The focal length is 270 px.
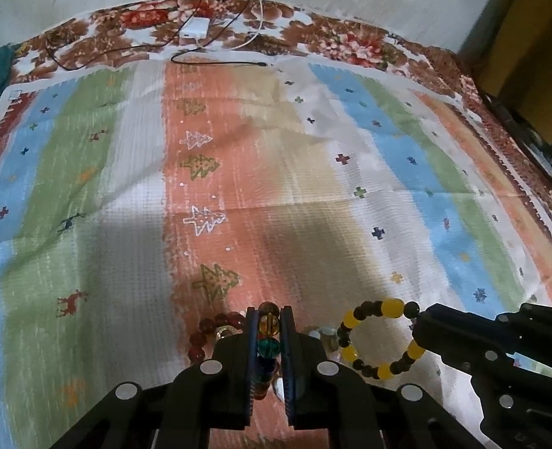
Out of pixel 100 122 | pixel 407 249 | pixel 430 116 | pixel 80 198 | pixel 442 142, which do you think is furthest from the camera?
pixel 430 116

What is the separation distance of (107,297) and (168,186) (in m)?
0.129

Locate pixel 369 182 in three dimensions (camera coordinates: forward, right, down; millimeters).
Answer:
(345, 123, -56)

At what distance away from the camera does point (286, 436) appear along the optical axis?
0.166m

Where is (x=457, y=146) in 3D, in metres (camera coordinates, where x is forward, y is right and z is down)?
(0.536, 0.436, -0.197)

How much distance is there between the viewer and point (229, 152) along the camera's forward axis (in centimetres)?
31.9

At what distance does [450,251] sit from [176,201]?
0.353 m

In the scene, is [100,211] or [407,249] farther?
[407,249]

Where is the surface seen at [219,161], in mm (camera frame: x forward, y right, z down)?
(306, -65, -74)

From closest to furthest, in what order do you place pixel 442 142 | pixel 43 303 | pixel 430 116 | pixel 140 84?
1. pixel 43 303
2. pixel 140 84
3. pixel 442 142
4. pixel 430 116

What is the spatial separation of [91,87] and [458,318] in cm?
59.3

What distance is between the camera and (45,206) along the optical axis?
0.762 feet

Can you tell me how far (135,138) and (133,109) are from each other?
76 millimetres

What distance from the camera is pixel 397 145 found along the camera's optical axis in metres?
0.424

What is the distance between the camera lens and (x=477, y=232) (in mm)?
365

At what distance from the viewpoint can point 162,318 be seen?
0.669ft

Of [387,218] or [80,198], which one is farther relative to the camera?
[387,218]

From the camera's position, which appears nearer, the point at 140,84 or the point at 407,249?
the point at 407,249

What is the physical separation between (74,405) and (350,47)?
956mm

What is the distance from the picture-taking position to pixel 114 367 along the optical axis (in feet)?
0.548

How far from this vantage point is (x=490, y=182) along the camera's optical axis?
49.4cm

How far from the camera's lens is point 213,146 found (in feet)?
1.065

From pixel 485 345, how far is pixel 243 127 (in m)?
0.365
